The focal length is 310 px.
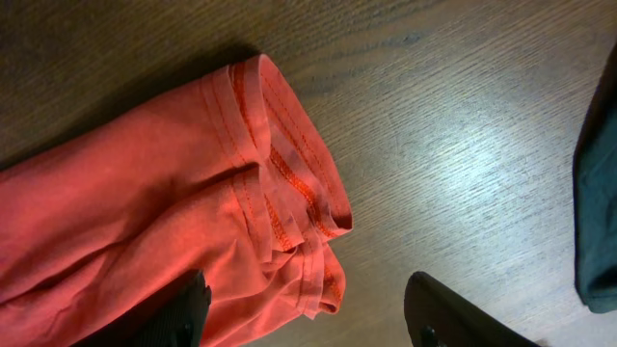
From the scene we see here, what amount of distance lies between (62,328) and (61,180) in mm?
101

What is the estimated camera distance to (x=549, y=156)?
0.203 m

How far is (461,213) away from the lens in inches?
8.46

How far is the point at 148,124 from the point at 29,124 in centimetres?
7.1

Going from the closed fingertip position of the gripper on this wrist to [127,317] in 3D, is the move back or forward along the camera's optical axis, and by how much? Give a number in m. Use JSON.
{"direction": "back", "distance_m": 0.031}

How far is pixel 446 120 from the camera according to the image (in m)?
0.186

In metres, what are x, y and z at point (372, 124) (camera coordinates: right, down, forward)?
(0.039, -0.028, 0.183)

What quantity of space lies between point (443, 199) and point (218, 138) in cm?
15.1

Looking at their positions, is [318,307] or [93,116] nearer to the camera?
[93,116]

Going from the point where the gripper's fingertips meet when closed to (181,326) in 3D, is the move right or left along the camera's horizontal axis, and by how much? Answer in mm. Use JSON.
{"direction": "left", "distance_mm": 31}

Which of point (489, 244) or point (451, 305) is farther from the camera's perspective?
point (489, 244)

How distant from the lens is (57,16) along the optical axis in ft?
0.483

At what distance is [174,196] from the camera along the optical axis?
0.573 feet

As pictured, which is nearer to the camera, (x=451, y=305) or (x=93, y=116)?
(x=451, y=305)

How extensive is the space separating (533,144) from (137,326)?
23.1 cm

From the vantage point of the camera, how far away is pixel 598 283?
0.817ft

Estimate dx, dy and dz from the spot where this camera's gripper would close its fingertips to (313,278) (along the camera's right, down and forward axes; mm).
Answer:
(6, 37, 118)

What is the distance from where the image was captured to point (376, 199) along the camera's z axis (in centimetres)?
20.4

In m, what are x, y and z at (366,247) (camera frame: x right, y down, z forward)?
(0.043, 0.052, 0.219)

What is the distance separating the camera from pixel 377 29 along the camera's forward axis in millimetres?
162

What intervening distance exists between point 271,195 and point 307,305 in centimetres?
9.2

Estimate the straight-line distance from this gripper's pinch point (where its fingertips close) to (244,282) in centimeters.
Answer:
9.4

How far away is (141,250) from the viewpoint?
0.548 ft

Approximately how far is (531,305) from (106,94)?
1.132 ft

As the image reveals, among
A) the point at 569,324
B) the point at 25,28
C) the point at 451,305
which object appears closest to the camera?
the point at 451,305

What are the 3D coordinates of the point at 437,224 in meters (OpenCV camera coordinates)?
(0.091, 0.036, 0.217)

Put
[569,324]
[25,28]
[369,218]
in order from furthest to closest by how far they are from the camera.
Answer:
[569,324]
[369,218]
[25,28]
